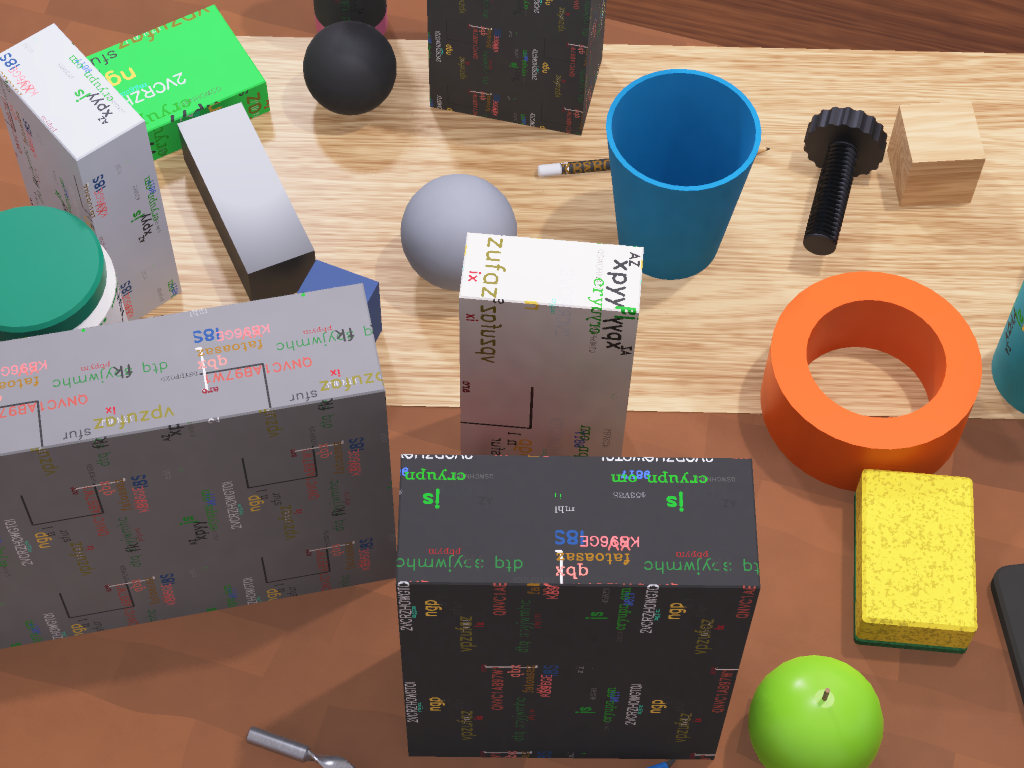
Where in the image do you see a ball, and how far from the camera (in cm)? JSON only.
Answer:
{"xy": [449, 223], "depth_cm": 113.0}

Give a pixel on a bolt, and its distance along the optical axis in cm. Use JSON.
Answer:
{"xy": [839, 161], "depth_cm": 119.7}

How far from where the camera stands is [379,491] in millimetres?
1001

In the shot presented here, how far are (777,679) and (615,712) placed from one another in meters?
0.084

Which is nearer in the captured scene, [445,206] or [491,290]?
[491,290]

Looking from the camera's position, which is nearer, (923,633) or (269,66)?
(923,633)

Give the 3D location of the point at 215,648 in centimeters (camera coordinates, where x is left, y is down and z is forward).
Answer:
(15.5, 13.8, 106.3)

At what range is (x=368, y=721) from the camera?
3.420 ft

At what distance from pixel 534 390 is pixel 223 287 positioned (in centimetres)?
23.4

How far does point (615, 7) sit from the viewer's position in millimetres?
2199

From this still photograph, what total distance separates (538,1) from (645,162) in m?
0.113

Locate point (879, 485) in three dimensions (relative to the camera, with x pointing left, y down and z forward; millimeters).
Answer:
(-196, 54, 1085)

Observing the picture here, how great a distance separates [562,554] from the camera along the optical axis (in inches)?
34.33

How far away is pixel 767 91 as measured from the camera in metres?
1.265

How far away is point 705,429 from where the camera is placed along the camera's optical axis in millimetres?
1137

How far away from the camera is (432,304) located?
1.177m

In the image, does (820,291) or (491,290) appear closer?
(491,290)

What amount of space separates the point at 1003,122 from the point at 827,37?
95.0 centimetres

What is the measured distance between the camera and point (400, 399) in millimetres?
1143
